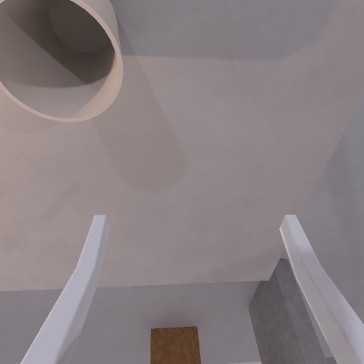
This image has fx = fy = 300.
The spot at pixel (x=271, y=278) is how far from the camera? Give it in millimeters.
2267 millimeters
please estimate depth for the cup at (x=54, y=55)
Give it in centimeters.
24.3 centimeters
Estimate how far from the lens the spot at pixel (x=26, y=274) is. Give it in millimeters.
515 millimeters
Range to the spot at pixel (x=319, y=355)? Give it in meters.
1.802 meters
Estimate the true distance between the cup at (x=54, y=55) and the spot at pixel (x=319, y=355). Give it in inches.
85.0 inches
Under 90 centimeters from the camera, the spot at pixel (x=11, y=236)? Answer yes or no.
Yes
